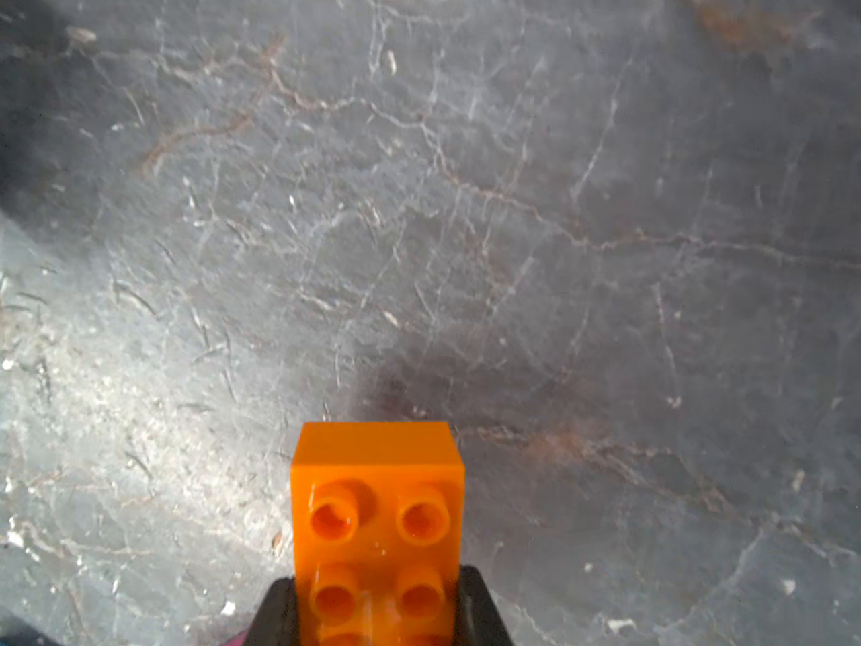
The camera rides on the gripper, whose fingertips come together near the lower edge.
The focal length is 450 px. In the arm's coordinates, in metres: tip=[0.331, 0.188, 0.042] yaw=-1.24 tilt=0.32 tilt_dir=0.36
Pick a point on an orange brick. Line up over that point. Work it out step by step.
Orange brick: pixel (375, 499)
Spot straight below the gripper: (367, 616)
Error right in the picture ~ 0.001 m
Error up in the picture ~ 0.028 m
Picture right, in the arm's axes = (cos(yaw), sin(yaw)) = (cos(-1.24), sin(-1.24)) = (0.325, -0.946)
Picture up, in the arm's axes = (-sin(yaw), cos(yaw)) = (0.946, 0.325)
Move = error right * picture right + error up * picture up = 0.001 * (0.325, -0.946) + 0.028 * (0.946, 0.325) = (0.027, 0.008) m
Target = tip + move = (0.331, 0.188) + (0.027, 0.008) = (0.358, 0.196) m
Distance to move = sqrt(0.027**2 + 0.008**2) = 0.028 m
Lined up before the move (within 0.02 m)? 0.028 >= 0.02, so no
